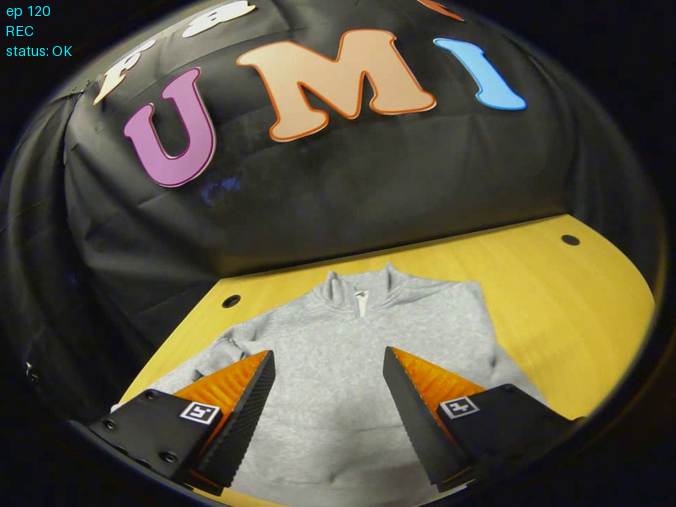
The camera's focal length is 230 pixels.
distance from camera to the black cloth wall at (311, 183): 464 mm
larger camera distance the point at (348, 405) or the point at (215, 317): the point at (215, 317)
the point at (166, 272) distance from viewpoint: 517 mm
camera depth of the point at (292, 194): 477 mm
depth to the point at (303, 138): 411 mm
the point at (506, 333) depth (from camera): 229 mm
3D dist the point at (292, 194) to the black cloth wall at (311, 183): 51 mm
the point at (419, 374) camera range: 101 mm
